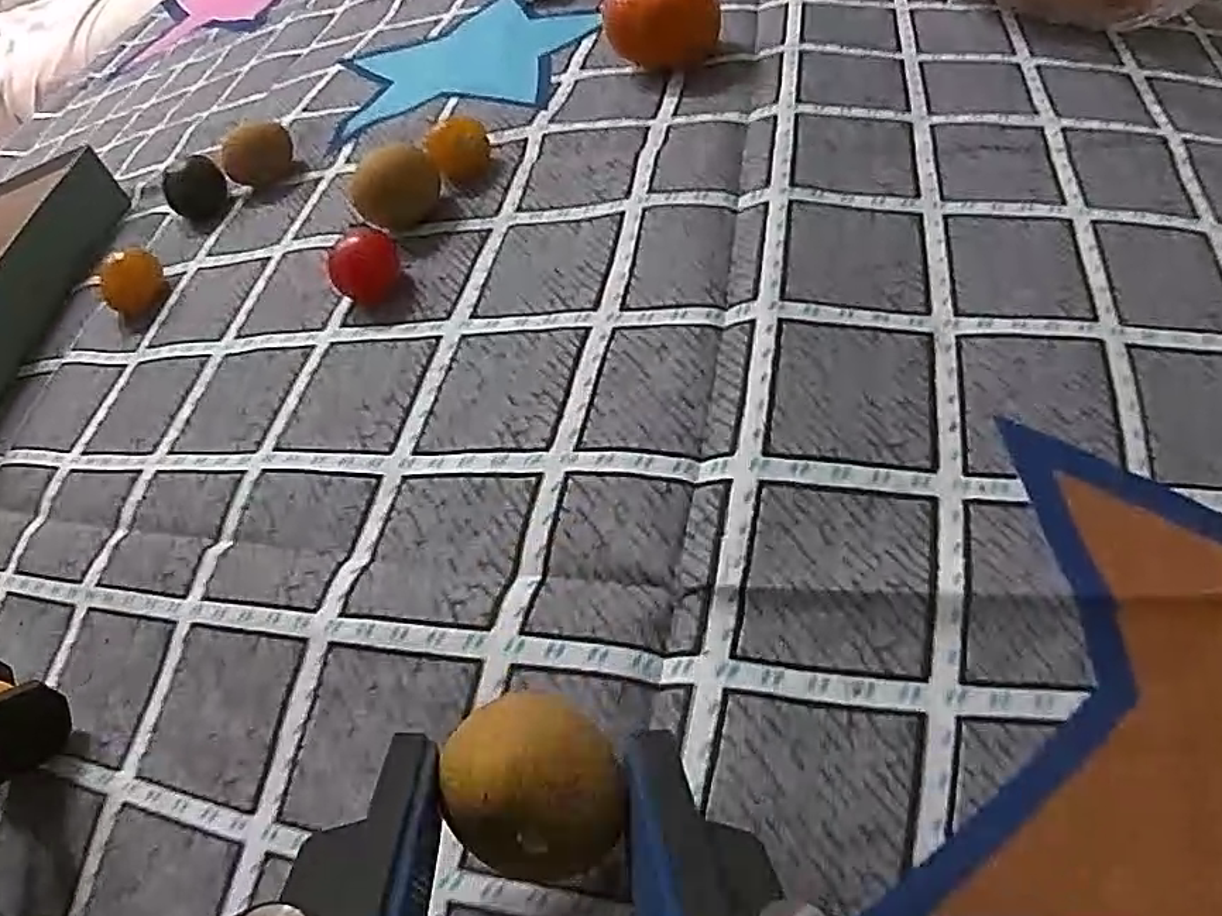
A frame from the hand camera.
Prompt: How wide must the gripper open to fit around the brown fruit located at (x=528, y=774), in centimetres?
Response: 2.6 centimetres

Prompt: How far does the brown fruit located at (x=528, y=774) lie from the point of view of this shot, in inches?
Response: 4.1 inches

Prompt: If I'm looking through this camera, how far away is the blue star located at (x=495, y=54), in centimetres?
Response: 29.8 centimetres

